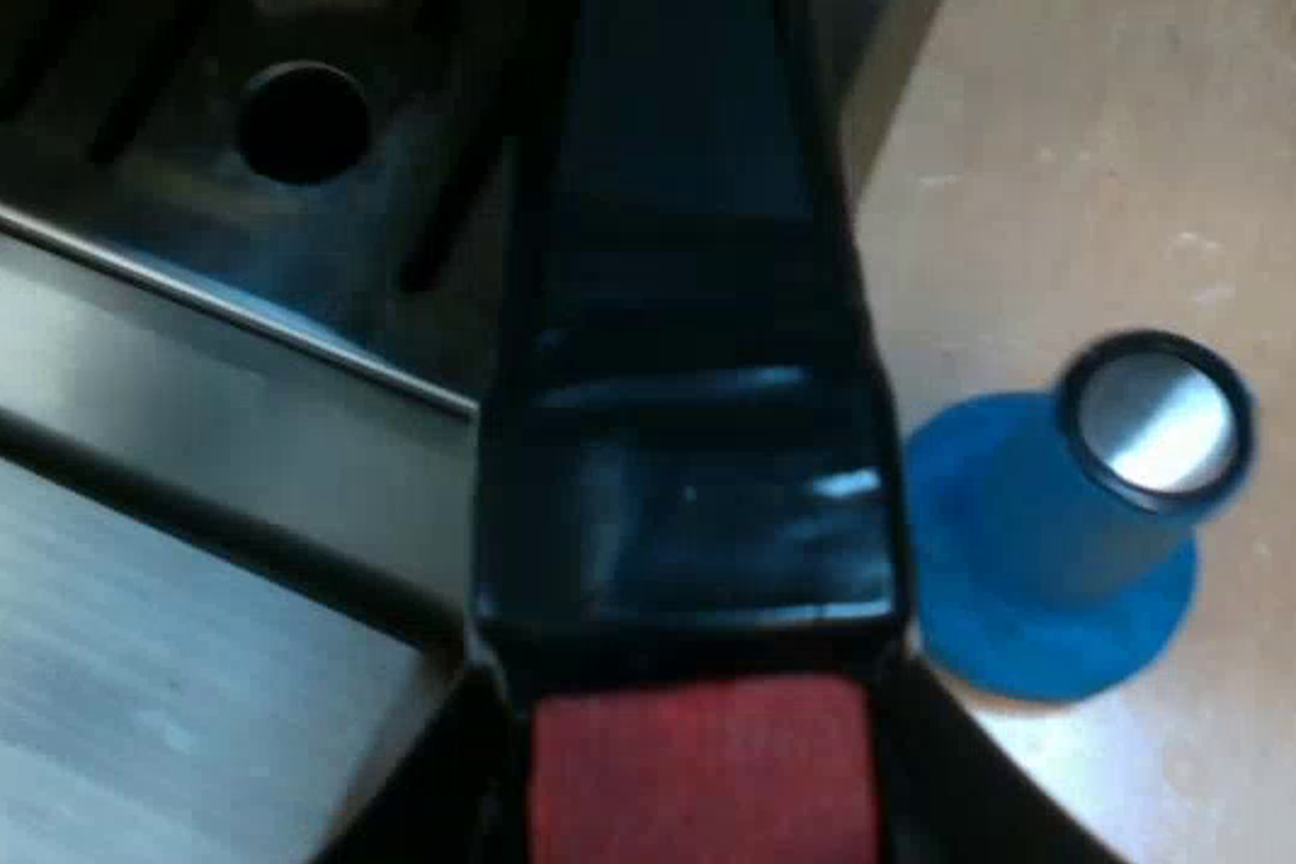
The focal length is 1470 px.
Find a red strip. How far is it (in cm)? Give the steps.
Location: (702, 816)
Opposite edges: (530, 814), (877, 814)
Apparent size = 877 - 530 = 347 px
True size ~ 2.0 cm
Depth = focal length * true size / apparent size = 1470 * 2.0 / 347 = 8.5 cm
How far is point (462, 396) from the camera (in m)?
0.195
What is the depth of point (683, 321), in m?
0.091
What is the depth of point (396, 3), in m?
0.216
